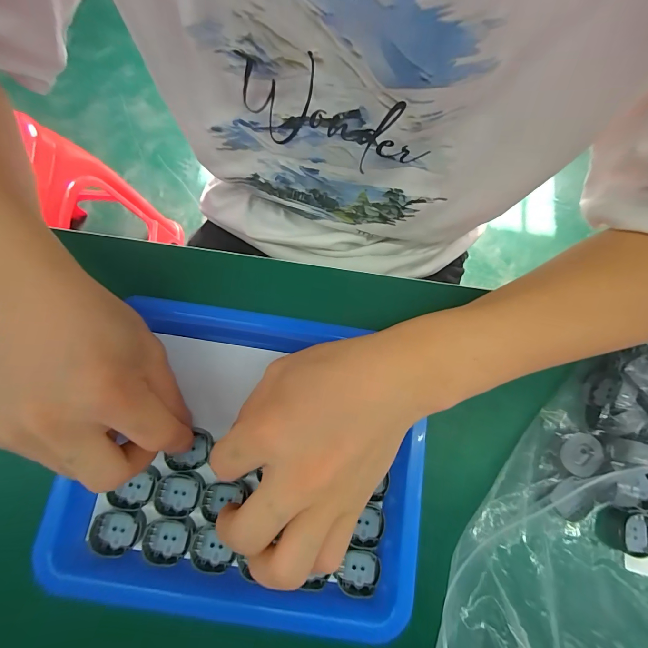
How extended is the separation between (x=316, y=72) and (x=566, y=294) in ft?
0.66

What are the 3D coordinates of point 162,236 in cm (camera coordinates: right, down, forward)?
(-44.6, -24.2, 91.6)

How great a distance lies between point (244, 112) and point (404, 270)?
20.9 cm

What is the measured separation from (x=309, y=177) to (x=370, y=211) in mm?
62

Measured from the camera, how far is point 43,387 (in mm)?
144

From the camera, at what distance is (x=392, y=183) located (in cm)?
27.2

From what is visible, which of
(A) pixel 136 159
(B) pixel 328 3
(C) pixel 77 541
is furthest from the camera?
(A) pixel 136 159

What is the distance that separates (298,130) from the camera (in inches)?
10.05

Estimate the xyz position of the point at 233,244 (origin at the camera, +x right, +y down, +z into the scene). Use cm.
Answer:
(-12.1, -10.6, 44.3)

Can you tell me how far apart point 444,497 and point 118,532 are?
210 millimetres

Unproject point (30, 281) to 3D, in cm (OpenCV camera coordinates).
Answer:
(-15.4, -2.2, 17.5)

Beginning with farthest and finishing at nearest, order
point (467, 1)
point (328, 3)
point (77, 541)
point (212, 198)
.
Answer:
point (212, 198) > point (77, 541) > point (328, 3) > point (467, 1)

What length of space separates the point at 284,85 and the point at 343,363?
0.19 meters

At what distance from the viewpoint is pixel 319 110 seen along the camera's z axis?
235 millimetres

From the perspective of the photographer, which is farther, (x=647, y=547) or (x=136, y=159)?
(x=136, y=159)

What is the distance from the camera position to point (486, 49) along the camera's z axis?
0.17 m

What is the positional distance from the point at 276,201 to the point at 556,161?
23.0cm

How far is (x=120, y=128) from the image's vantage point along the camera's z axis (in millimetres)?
1151

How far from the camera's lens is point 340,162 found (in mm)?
272

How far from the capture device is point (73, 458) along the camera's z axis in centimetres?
15.4

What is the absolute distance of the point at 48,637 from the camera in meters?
0.55

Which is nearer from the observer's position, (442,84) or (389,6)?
(389,6)

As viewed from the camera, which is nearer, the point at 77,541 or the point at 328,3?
the point at 328,3
